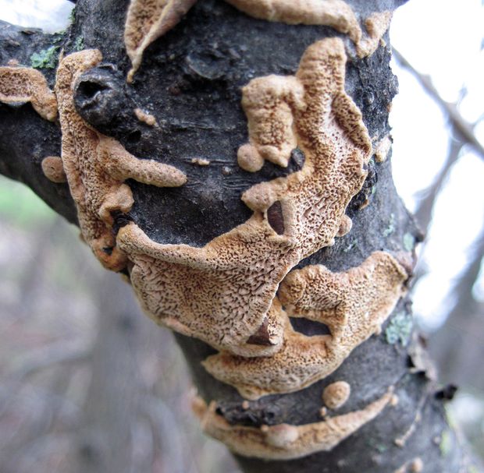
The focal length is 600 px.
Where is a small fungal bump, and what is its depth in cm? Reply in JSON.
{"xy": [282, 435], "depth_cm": 14.1}
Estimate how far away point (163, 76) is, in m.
0.107
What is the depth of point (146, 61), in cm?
10.7
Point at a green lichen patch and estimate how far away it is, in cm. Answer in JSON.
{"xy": [399, 329], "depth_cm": 14.5}
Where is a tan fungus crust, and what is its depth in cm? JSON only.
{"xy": [275, 225], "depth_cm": 11.1}
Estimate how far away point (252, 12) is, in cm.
10.2
